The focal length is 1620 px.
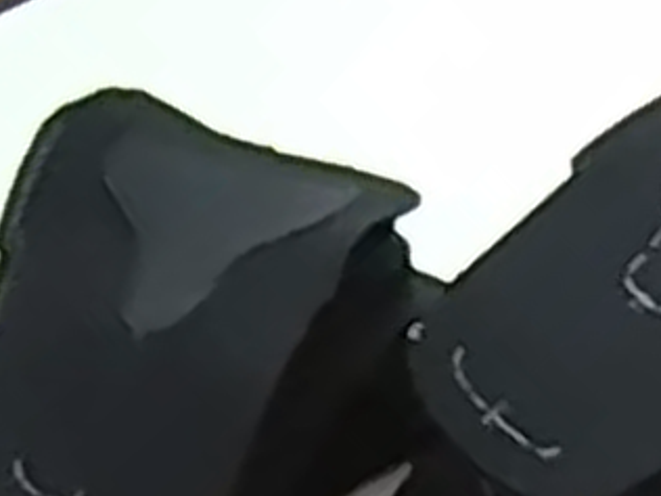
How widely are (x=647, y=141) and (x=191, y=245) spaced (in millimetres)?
126

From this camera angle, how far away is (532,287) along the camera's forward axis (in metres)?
0.414

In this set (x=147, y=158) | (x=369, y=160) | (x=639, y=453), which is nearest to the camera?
(x=639, y=453)

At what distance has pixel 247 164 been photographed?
451 mm

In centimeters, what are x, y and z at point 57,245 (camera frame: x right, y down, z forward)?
(-7.2, 0.0, 43.8)

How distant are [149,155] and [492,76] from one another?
1.616ft

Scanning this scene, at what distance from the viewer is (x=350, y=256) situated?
0.416 m

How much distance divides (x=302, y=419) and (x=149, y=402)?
39 mm

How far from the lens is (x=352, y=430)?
0.441 meters

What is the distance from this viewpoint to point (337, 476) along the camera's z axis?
0.450 metres

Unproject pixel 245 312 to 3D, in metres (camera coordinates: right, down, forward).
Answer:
(-0.021, 0.017, 0.412)

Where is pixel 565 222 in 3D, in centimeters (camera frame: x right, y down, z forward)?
(6.2, -0.7, 42.5)

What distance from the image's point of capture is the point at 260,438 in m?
0.403

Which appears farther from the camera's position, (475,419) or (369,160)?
(369,160)

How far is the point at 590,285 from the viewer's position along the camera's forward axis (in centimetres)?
40.8

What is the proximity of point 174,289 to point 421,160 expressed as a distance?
20.06 inches

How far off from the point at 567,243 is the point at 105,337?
0.401 ft

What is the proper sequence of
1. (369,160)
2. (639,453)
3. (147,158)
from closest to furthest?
(639,453)
(147,158)
(369,160)

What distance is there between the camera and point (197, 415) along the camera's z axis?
1.328 ft

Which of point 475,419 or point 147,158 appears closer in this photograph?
point 475,419

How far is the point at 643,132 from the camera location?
44.0 cm

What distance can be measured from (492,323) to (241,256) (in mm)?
68
